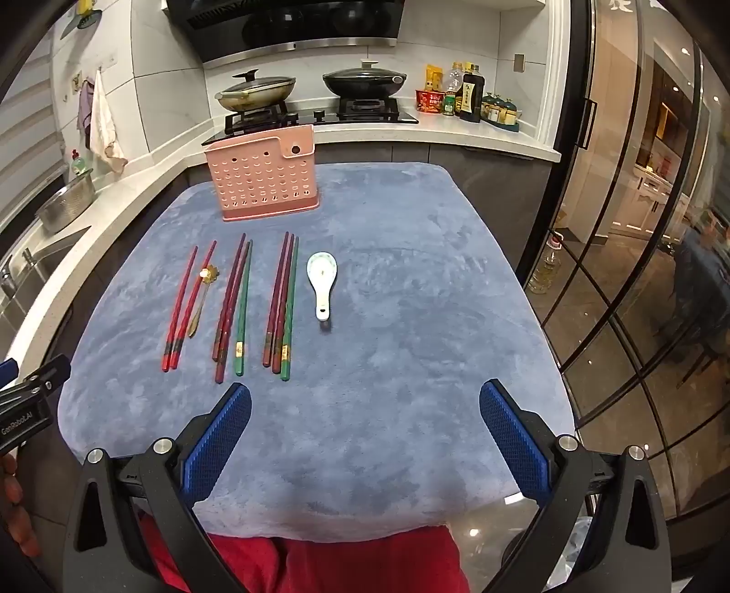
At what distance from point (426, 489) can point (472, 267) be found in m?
0.289

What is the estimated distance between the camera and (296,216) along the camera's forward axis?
18.21 inches

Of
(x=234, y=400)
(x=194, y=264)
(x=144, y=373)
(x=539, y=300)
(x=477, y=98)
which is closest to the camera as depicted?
(x=234, y=400)

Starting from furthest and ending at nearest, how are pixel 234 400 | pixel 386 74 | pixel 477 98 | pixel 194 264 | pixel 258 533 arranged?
pixel 477 98 → pixel 386 74 → pixel 194 264 → pixel 258 533 → pixel 234 400

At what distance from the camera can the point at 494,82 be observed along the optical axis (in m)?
0.996

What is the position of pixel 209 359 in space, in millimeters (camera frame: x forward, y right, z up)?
(276, -175, -58)

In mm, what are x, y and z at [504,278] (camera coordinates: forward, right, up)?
(358, 191, 39)

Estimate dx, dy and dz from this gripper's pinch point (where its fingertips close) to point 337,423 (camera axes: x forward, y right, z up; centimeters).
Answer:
(10.4, -2.7, -6.7)

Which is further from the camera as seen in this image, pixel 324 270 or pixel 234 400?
pixel 324 270

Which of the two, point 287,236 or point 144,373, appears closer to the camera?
point 144,373

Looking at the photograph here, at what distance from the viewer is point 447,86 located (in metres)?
1.000

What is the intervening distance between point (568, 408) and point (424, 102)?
124.0 centimetres

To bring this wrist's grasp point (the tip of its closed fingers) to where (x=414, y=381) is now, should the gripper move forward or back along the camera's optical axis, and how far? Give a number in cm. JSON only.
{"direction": "forward", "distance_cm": 13.2}

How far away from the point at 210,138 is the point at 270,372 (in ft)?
3.259

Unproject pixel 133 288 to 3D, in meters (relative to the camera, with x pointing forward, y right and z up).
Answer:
(0.352, -0.390, 0.030)

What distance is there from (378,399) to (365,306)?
11.5cm

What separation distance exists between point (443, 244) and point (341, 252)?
15.3cm

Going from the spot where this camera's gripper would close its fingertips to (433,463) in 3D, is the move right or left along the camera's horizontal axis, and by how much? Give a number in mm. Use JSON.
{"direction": "right", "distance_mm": 54}

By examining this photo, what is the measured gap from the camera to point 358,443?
22.1 cm

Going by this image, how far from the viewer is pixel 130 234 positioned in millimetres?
486

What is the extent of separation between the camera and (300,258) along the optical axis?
384 mm

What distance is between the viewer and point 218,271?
364 millimetres

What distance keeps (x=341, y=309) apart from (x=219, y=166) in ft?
1.070

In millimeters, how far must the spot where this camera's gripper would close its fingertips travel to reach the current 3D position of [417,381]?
144

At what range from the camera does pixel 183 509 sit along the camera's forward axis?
0.043 m

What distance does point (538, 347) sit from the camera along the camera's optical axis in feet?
0.925

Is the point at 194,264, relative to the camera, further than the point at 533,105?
No
